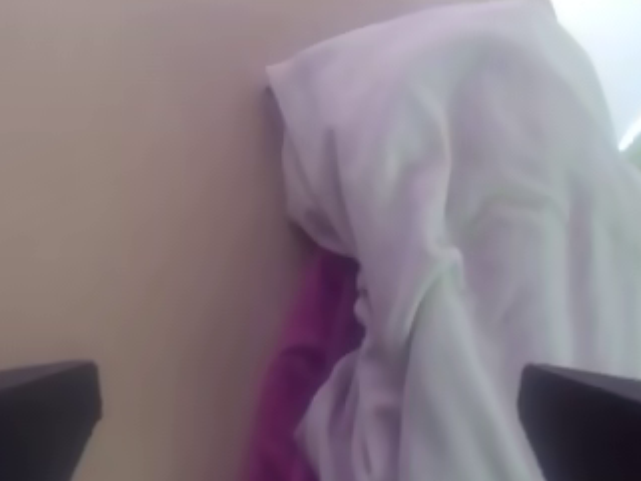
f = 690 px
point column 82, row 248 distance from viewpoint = 30 centimeters
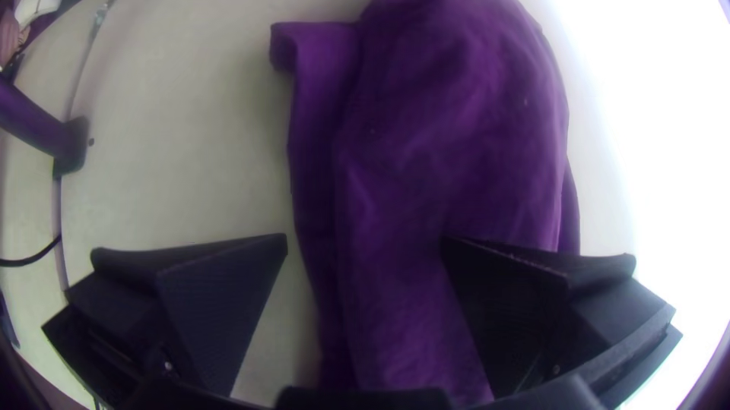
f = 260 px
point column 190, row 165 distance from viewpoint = 14 centimeters
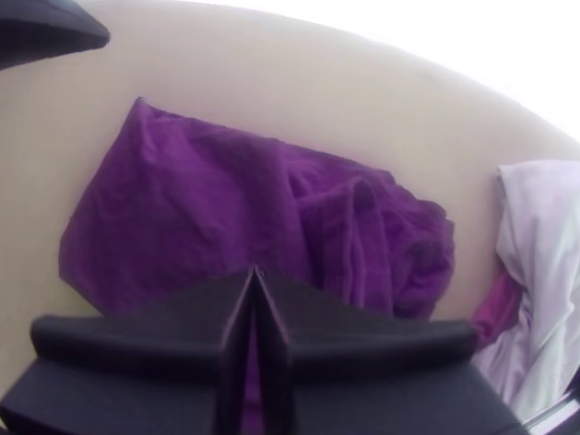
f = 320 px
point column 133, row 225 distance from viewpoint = 19 centimeters
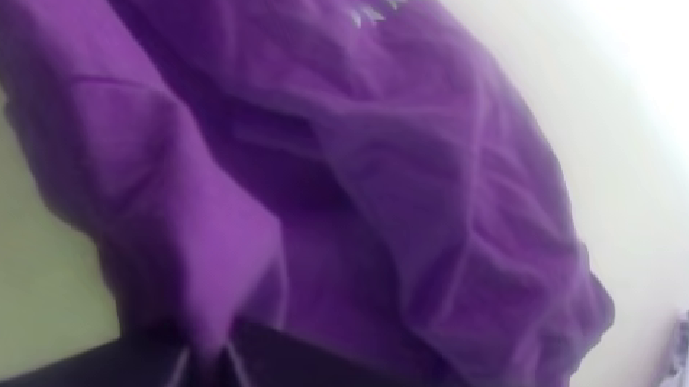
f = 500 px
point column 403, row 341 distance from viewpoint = 19 centimeters
